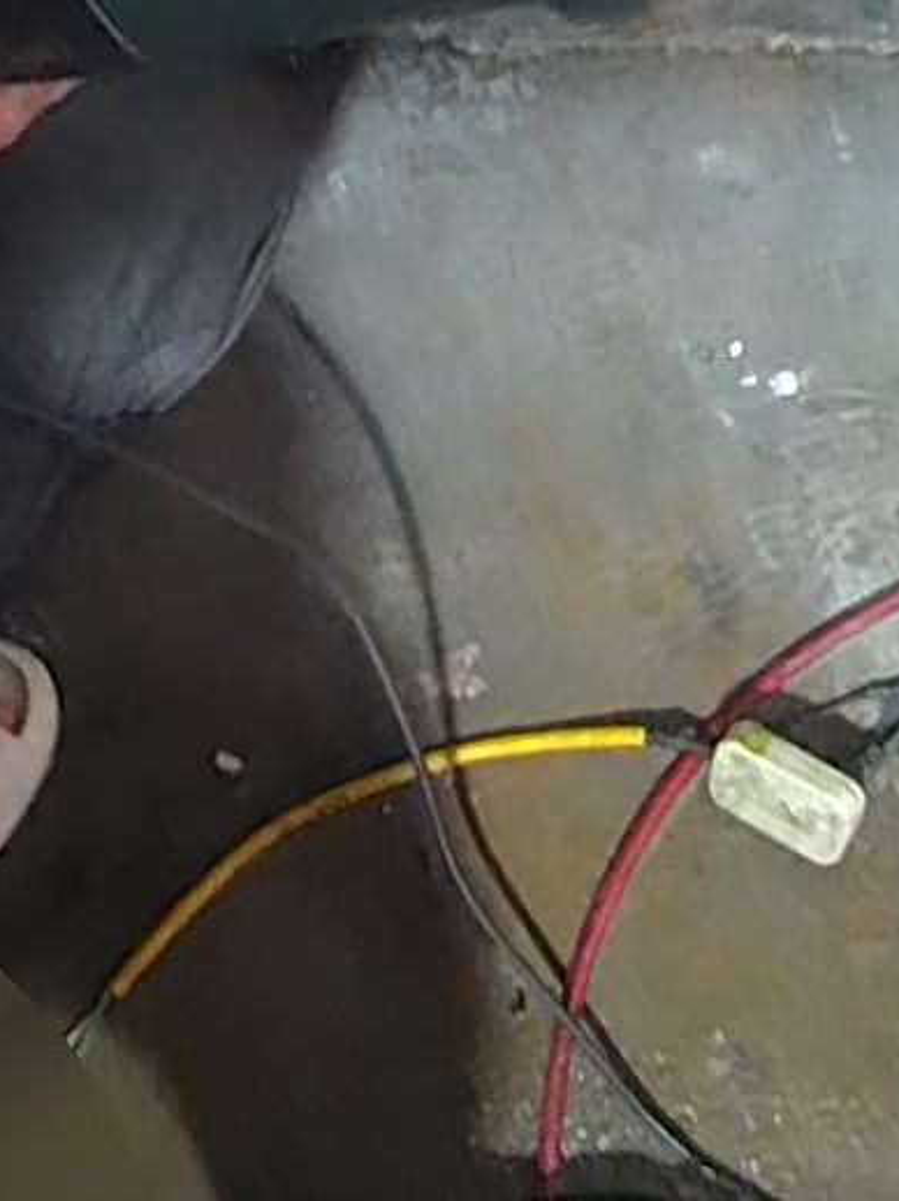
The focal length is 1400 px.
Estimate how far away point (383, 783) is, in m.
0.756
